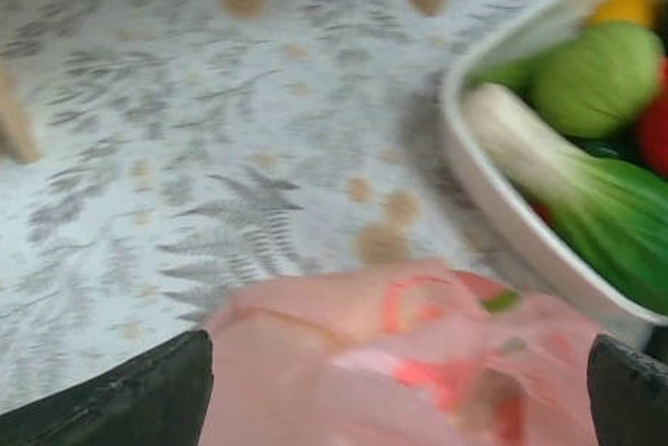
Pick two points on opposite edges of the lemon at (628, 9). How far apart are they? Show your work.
True size ≈ 5.8 cm
Edges: (596, 7), (656, 11)
Size in the image = √((656 - 596)² + (11 - 7)²) = 60 px
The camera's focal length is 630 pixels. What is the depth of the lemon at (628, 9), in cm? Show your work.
Distance = focal length · true size / size in the image = 630 · 5.8 / 60 = 60.9 cm
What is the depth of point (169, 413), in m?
0.123
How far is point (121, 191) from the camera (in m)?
0.477
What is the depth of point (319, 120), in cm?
54.5
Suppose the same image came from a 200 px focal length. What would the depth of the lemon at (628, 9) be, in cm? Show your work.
Distance = focal length · true size / size in the image = 200 · 5.8 / 60 = 19.3 cm
